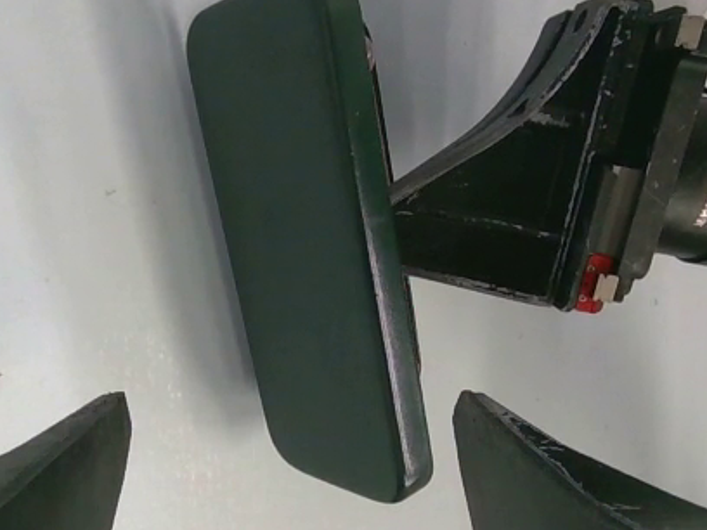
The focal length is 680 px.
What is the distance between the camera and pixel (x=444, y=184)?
9.4in
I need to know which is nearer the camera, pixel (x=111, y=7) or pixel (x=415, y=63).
pixel (x=111, y=7)
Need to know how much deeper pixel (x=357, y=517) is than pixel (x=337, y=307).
3.9in
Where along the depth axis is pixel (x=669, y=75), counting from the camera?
8.5in
